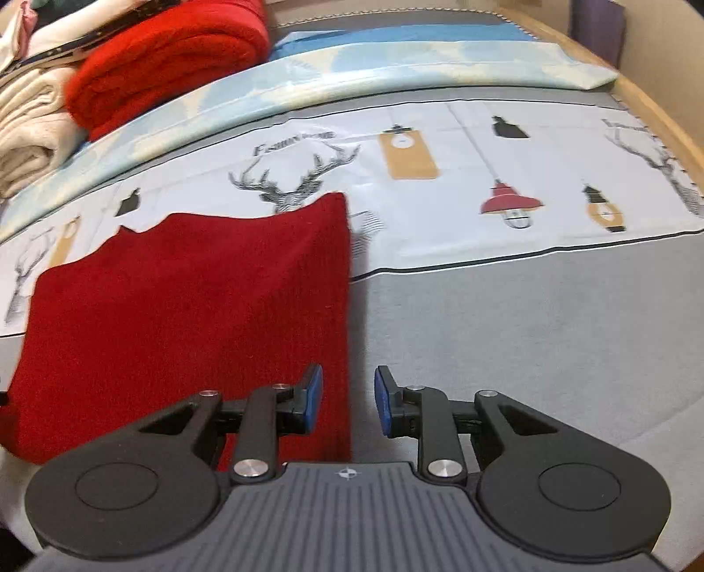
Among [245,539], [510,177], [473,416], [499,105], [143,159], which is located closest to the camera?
[245,539]

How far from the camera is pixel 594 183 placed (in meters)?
0.33

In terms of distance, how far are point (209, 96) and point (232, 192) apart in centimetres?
39.3

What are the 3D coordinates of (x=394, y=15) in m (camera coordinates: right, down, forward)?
(0.147, -0.948, 0.805)

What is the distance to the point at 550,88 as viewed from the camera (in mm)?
465

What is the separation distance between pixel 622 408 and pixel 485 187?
275 mm

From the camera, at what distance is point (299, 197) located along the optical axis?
1.219ft

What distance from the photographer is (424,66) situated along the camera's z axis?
0.53m

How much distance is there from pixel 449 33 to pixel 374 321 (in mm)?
856

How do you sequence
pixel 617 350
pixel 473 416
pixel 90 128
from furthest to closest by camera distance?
pixel 90 128, pixel 617 350, pixel 473 416

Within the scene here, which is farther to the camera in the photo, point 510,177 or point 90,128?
point 90,128

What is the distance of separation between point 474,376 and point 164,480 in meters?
0.24

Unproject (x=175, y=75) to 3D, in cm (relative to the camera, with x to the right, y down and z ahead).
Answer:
(-42.3, -53.5, 58.2)

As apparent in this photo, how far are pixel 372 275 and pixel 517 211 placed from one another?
0.18 meters

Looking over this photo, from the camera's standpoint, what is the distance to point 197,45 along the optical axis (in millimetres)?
517

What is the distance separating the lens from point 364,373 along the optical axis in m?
0.26

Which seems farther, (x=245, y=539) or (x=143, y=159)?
(x=143, y=159)

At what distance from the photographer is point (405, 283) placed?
0.29 m

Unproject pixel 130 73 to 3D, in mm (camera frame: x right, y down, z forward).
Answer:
(-532, -537, 522)

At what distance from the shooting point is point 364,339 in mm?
271

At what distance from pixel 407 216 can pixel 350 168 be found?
110 mm

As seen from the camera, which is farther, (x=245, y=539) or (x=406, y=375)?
(x=406, y=375)

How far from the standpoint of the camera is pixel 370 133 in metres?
0.42
